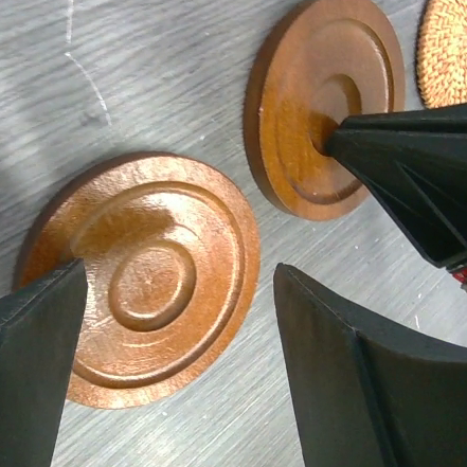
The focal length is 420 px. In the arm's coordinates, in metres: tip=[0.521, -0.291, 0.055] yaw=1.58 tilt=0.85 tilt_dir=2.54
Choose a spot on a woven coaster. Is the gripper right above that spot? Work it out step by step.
Woven coaster: at (463, 31)
Where the gripper would land: (150, 253)
Gap right in the picture ≈ 0.217 m
Gap up in the picture ≈ 0.110 m
Picture right, in the arm's axes = (cos(yaw), sin(yaw)) = (cos(1.58), sin(1.58)) = (-0.009, 1.000)
Picture up, in the arm's axes = (-sin(yaw), cos(yaw)) = (-1.000, -0.009)
Move = gap right * picture right + gap up * picture up = 0.217 * (-0.009, 1.000) + 0.110 * (-1.000, -0.009) = (-0.112, 0.216) m
Goal = tip + move = (0.521, -0.291) + (-0.112, 0.216) = (0.409, -0.075) m
Distance to move = sqrt((-0.112)^2 + 0.216^2) = 0.243 m
Lined up (within 0.02 m)? 0.243 >= 0.02, so no
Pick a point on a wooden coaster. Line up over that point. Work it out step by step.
Wooden coaster: at (328, 65)
Where the gripper would land: (150, 253)
Gap right in the picture ≈ 0.095 m
Gap up in the picture ≈ 0.079 m
Picture right, in the arm's axes = (cos(yaw), sin(yaw)) = (cos(1.58), sin(1.58)) = (-0.009, 1.000)
Picture up, in the arm's axes = (-sin(yaw), cos(yaw)) = (-1.000, -0.009)
Move = gap right * picture right + gap up * picture up = 0.095 * (-0.009, 1.000) + 0.079 * (-1.000, -0.009) = (-0.080, 0.094) m
Goal = tip + move = (0.521, -0.291) + (-0.080, 0.094) = (0.441, -0.197) m
Distance to move = sqrt((-0.080)^2 + 0.094^2) = 0.123 m
Lined up to begin with (within 0.02 m)? 0.123 >= 0.02, so no
